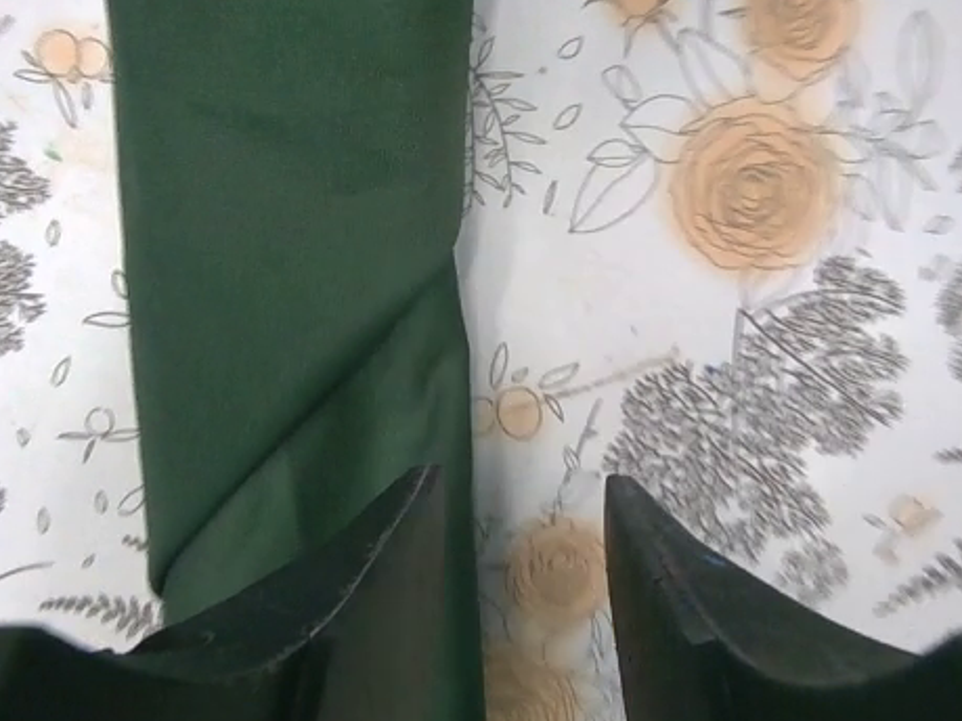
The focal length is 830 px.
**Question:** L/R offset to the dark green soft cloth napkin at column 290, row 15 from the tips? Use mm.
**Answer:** 46 mm left

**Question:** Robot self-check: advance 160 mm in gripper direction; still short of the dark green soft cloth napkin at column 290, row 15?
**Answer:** no

